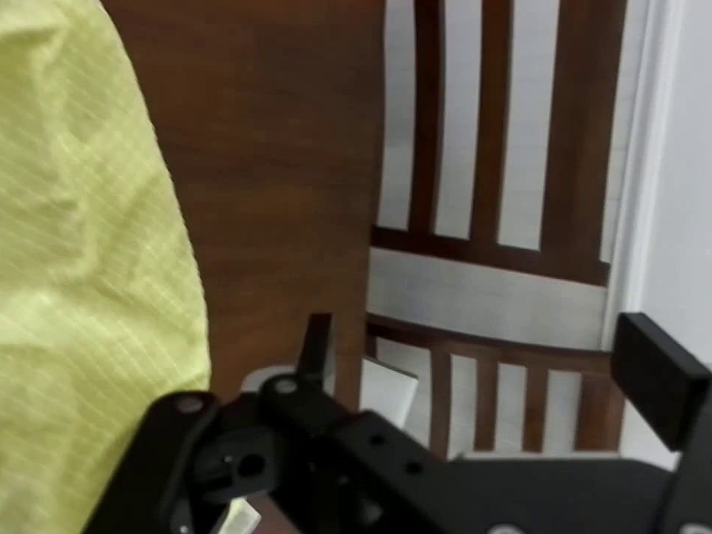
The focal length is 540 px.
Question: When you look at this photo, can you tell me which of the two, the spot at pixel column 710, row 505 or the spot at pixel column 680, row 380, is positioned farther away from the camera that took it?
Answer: The spot at pixel column 680, row 380 is farther.

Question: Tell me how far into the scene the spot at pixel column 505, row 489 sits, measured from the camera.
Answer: It's about 8.3 centimeters away.

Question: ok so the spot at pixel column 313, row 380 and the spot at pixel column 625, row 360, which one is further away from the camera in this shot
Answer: It's the spot at pixel column 625, row 360.

